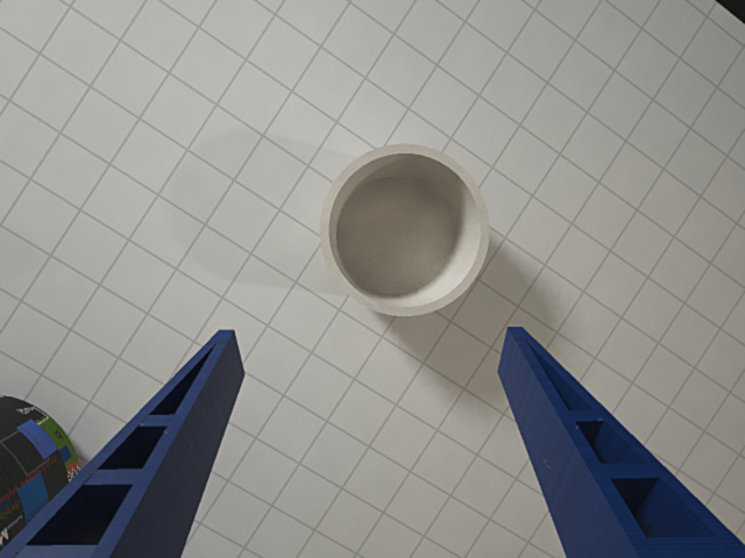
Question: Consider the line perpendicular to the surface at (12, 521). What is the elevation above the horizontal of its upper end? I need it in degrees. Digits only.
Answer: 4

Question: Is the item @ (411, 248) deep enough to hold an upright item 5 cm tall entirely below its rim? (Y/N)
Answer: N

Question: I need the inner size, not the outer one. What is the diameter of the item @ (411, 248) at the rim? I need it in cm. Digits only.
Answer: 6

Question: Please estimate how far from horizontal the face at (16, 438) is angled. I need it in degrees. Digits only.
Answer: 82

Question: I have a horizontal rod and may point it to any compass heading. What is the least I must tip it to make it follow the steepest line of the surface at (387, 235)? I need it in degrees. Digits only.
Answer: 0

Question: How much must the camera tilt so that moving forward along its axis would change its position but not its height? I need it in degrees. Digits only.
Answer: 85

